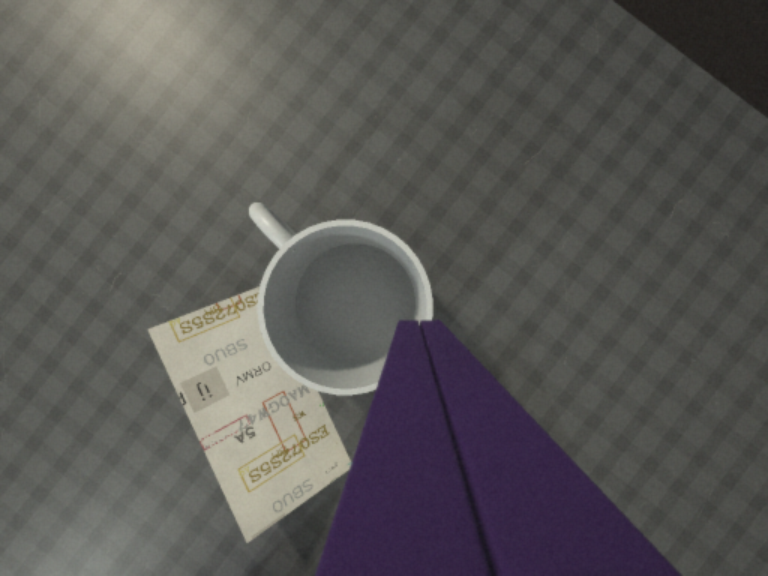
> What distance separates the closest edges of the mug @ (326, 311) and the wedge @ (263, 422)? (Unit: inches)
0.2 inches
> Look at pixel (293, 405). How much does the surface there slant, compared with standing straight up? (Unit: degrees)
57 degrees
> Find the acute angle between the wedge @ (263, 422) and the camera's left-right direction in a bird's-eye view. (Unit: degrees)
65 degrees
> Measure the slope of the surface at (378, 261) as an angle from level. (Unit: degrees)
0 degrees
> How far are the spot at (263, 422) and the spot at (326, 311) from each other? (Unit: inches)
3.2 inches
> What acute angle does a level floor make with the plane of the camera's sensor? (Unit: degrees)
1 degree
